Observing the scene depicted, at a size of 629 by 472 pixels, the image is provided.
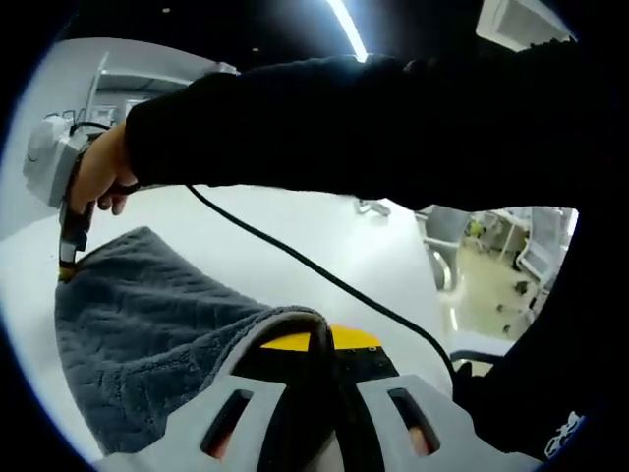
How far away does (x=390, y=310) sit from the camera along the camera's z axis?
213mm

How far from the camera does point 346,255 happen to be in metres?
0.34

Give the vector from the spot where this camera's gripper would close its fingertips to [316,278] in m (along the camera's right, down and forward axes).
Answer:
(0.001, 0.005, 0.139)

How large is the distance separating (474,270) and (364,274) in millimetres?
3163

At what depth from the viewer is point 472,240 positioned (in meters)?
3.53

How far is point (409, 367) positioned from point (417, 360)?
0.01m

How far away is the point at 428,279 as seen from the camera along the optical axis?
285 millimetres

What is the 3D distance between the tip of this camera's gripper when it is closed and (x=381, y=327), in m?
0.10

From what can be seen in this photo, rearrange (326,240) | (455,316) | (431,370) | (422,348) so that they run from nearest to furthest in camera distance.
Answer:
(431,370) → (422,348) → (326,240) → (455,316)

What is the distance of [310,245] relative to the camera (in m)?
0.37

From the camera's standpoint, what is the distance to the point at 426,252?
1.320 ft

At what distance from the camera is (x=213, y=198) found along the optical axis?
0.67m

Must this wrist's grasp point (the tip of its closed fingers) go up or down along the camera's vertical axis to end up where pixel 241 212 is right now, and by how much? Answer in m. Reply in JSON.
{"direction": "up", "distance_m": 0.110}

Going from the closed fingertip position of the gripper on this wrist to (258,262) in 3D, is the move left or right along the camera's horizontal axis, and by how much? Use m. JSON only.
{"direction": "left", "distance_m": 0.082}

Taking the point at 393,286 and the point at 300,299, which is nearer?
the point at 300,299

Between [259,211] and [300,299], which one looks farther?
[259,211]

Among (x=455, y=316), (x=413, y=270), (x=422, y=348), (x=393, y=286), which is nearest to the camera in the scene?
(x=422, y=348)

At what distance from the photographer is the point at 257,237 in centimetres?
37.3

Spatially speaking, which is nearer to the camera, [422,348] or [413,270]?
[422,348]

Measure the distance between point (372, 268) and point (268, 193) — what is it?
27.07 inches

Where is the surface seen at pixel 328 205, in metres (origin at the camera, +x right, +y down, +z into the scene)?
(0.038, -0.112, 0.758)

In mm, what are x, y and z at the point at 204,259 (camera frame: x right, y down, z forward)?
(-164, 34, 268)

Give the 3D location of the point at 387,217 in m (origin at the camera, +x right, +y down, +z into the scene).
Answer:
(0.234, -0.060, 0.678)

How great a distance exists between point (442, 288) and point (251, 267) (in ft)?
2.70

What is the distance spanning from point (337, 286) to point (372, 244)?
0.19 meters

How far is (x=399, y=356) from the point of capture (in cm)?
14.8

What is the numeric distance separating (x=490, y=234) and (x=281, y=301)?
4.59 metres
